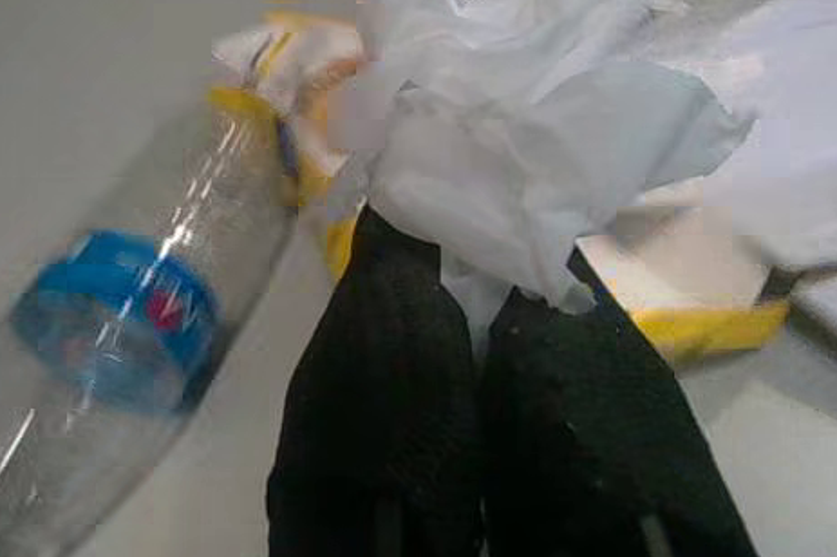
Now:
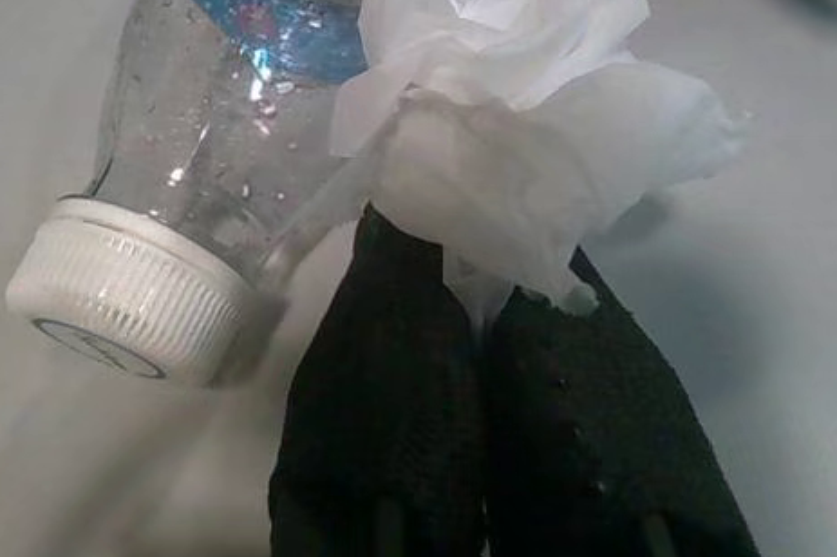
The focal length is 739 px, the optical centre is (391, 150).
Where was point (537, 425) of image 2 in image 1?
on the gripper
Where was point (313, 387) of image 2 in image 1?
on the gripper
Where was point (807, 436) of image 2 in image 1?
out of view
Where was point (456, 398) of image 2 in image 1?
on the gripper
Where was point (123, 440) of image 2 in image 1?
out of view
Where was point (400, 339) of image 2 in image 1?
on the gripper
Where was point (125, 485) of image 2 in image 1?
out of view
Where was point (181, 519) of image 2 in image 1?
out of view
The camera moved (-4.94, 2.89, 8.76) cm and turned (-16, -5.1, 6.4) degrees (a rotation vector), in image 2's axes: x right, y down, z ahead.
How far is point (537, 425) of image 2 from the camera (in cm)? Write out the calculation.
Same point in image 1: it moves with the camera, so can't triangulate
Estimated depth: about 6.1 cm
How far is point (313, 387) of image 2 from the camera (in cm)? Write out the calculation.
Same point in image 1: it moves with the camera, so can't triangulate
Estimated depth: about 6.5 cm
